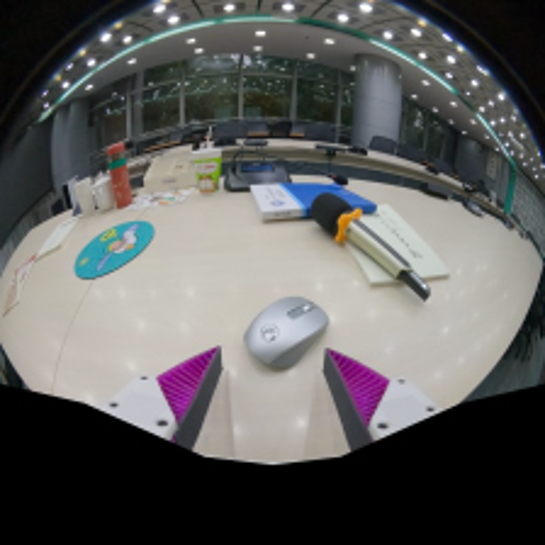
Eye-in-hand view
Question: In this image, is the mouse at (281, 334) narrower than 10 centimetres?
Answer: yes

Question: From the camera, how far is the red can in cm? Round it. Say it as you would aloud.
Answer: forty-three centimetres

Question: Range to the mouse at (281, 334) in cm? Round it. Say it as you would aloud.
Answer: twenty centimetres

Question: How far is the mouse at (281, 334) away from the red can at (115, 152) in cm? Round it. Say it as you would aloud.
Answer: sixty-nine centimetres

